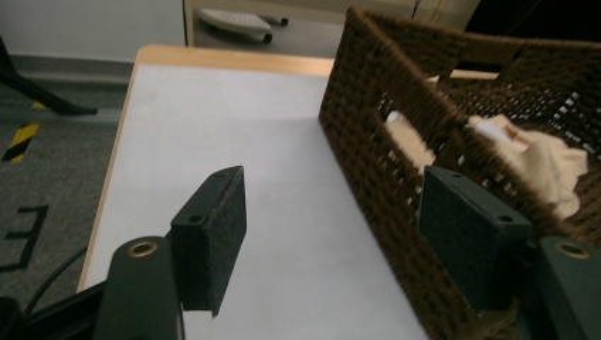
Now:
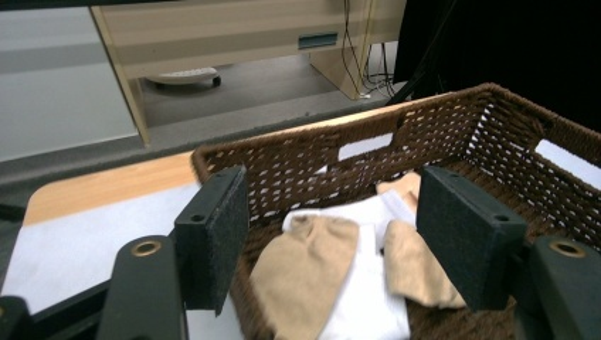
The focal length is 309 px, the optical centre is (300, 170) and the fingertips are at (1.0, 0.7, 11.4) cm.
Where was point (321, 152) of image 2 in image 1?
[442, 58]
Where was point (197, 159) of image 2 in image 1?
[359, 16]
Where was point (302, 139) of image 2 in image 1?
[436, 35]
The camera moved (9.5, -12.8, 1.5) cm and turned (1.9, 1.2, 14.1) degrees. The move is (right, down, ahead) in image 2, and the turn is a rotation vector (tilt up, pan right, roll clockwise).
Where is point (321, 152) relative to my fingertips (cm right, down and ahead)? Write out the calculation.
Same point in image 1: (442, 58)
Lens distortion: small
Without the rotation = (442, 58) rotated by (-1.9, -1.2, -14.1) degrees = (403, 41)
Shift in y = 41 - 152 = -111 px
Pixels from centre = 41 - 170 = -129 px
Depth = (focal length × move down - pixels from centre × move ahead) / shift = (309 × (-12.8) - (-129) × 1.5) / (-111) = (-3955.2 - (-193.5)) / (-111) = -3761.7 / (-111) = 33.9 cm
Right of the camera = (x - centre x) × depth / focal length = (321 - 300) × 33.9 / 309 = 2.3 cm
Down from the camera = (y - centre y) × depth / focal length = (152 - 170) × 33.9 / 309 = -2.0 cm
Offset = (right, down, depth) - fingertips = (2.3, -2.0, 33.9) - (1.0, 0.7, 11.4) = (1.3, -2.7, 22.5) cm
Between the fingers? no
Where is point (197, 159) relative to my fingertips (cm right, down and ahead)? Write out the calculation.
Same point in image 1: (359, 16)
Lens distortion: small
Without the rotation = (359, 16) rotated by (-1.9, -1.2, -14.1) degrees = (314, 20)
Shift in y = 20 - 159 = -139 px
Pixels from centre = 20 - 170 = -150 px
Depth = (focal length × move down - pixels from centre × move ahead) / shift = (309 × (-12.8) - (-150) × 1.5) / (-139) = (-3955.2 - (-225)) / (-139) = -3730.2 / (-139) = 26.8 cm
Right of the camera = (x - centre x) × depth / focal length = (197 - 300) × 26.8 / 309 = -8.9 cm
Down from the camera = (y - centre y) × depth / focal length = (159 - 170) × 26.8 / 309 = -1.0 cm
Offset = (right, down, depth) - fingertips = (-8.9, -1.0, 26.8) - (1.0, 0.7, 11.4) = (-9.9, -1.7, 15.4) cm
Between the fingers? no
